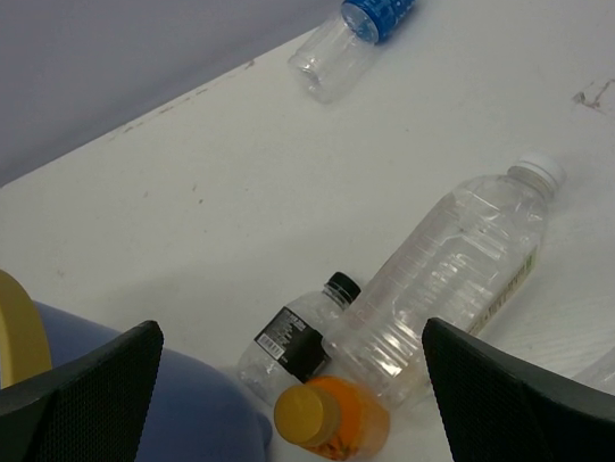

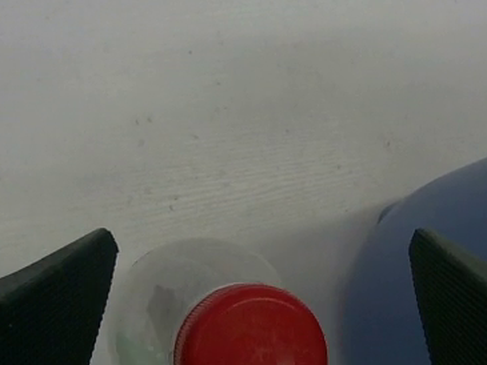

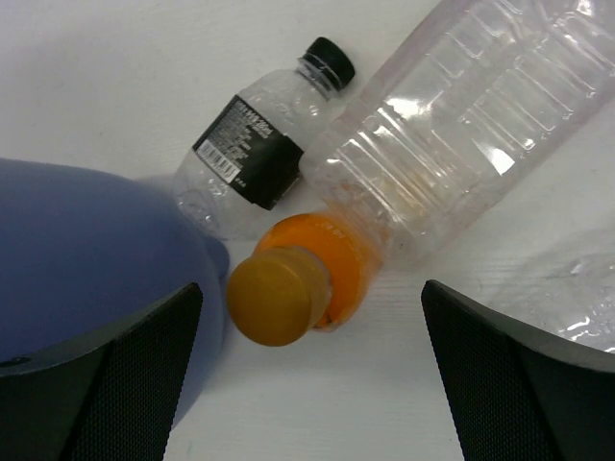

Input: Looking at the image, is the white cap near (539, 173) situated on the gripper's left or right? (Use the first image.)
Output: right
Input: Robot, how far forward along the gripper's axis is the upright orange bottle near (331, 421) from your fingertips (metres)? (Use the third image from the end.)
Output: 0.03 meters
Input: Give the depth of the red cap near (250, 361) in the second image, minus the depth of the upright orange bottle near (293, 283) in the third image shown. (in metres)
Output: -0.04 meters
